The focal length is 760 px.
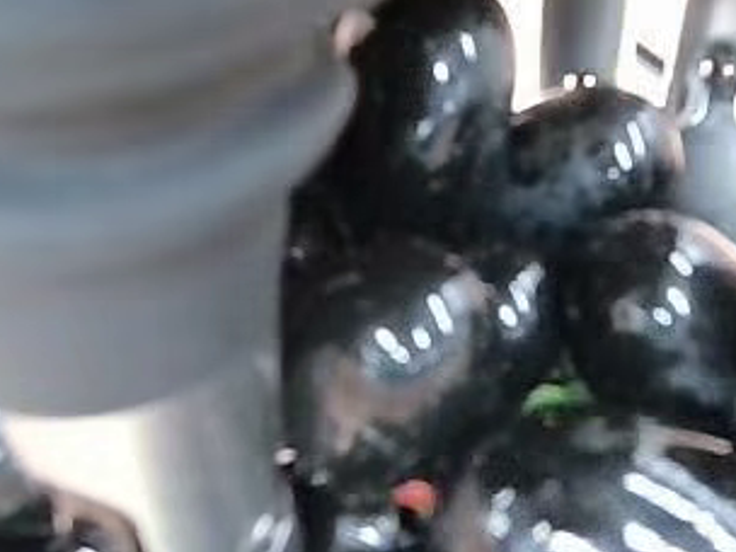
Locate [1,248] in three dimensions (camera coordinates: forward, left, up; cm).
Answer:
(5.6, 2.4, 0.2)

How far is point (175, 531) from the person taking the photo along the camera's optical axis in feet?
0.246

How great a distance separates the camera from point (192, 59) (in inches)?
2.04

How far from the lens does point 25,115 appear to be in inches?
2.01

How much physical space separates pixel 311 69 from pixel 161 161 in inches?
0.53

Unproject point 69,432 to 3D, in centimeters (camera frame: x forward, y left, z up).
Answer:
(6.9, 2.5, -1.3)

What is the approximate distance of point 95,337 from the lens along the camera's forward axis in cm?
6.3

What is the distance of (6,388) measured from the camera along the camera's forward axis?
6.7 cm

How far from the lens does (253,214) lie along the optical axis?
2.39 inches

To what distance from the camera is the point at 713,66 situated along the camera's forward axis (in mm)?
116

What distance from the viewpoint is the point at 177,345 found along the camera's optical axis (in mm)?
65

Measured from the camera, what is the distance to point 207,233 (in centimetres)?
5.9

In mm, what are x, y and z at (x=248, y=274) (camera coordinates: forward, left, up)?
(65, 10, 0)

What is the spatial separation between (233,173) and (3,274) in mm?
17
